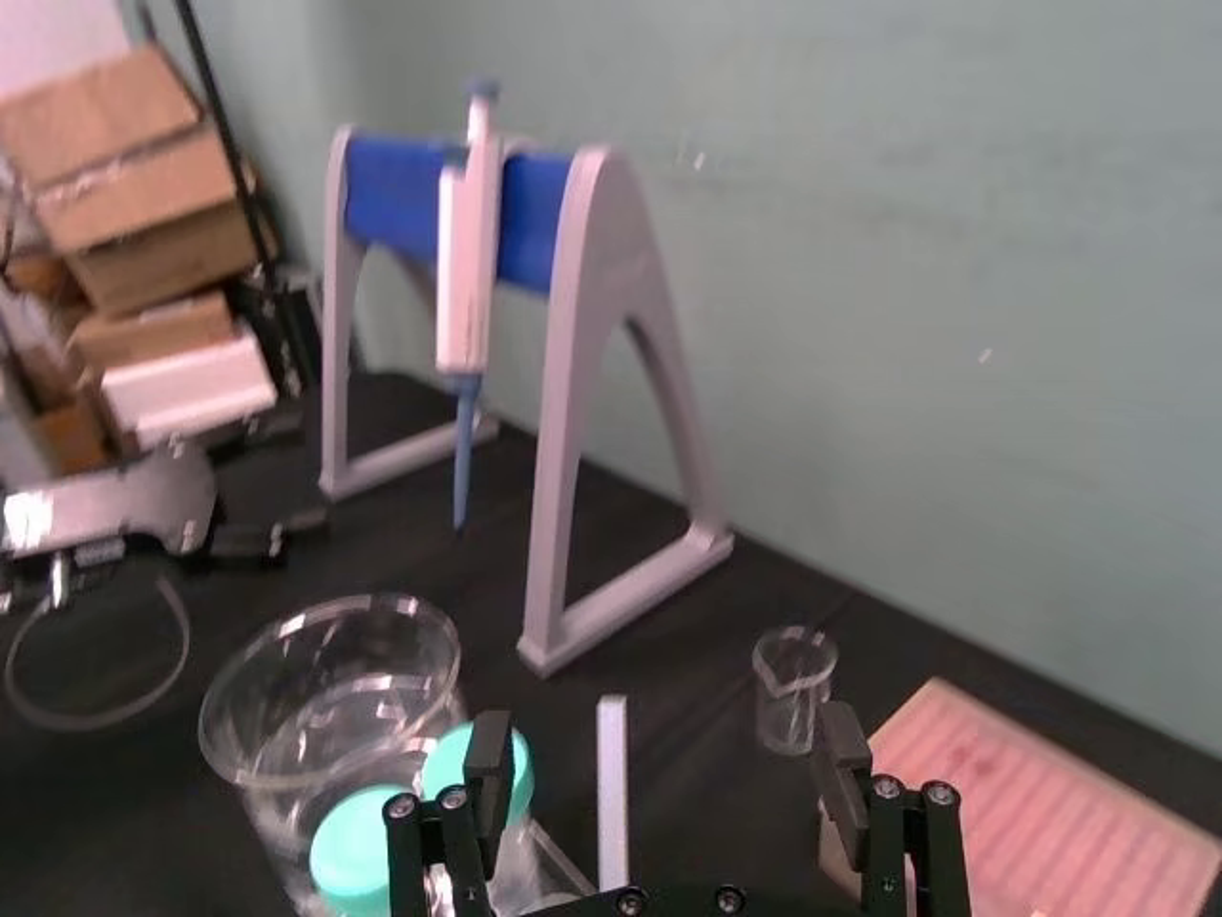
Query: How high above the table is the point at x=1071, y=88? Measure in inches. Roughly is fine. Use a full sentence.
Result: The point at x=1071, y=88 is 10 inches above the table.
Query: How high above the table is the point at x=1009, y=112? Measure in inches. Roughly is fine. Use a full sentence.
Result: Relative to the table, the height of the point at x=1009, y=112 is 10 inches.
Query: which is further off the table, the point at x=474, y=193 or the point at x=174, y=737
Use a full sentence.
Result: The one that's higher is the point at x=474, y=193.
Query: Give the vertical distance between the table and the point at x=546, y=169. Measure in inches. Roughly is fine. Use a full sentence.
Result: The point at x=546, y=169 is 10 inches above the table.
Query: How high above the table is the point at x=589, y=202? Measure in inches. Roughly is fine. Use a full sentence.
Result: Measured up from the table, the point at x=589, y=202 is at 10 inches.
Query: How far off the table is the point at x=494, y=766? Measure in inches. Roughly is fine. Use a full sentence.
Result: Relative to the table, the height of the point at x=494, y=766 is 8 inches.
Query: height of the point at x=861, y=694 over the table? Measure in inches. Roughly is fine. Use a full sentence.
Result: The point at x=861, y=694 is 0 inches above the table.
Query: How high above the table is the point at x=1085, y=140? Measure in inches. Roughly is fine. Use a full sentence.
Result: Measured up from the table, the point at x=1085, y=140 is at 9 inches.
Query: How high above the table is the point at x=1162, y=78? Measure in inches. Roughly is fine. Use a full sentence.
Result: Relative to the table, the height of the point at x=1162, y=78 is 11 inches.
